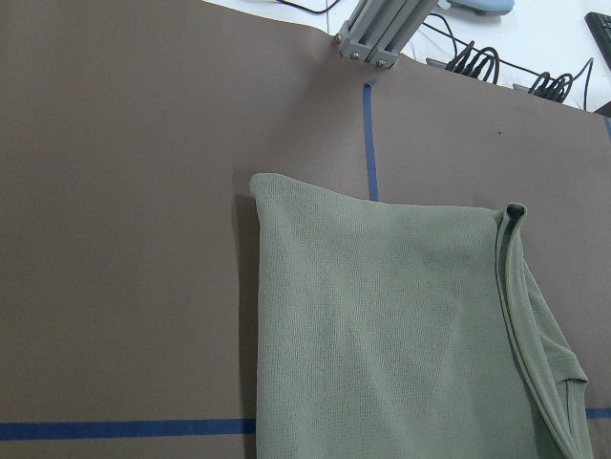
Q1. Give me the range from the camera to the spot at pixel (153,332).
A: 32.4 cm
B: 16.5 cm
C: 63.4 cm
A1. A

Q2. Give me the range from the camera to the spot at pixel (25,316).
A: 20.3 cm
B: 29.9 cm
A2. B

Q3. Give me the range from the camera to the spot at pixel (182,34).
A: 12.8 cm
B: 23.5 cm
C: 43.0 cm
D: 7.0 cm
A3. C

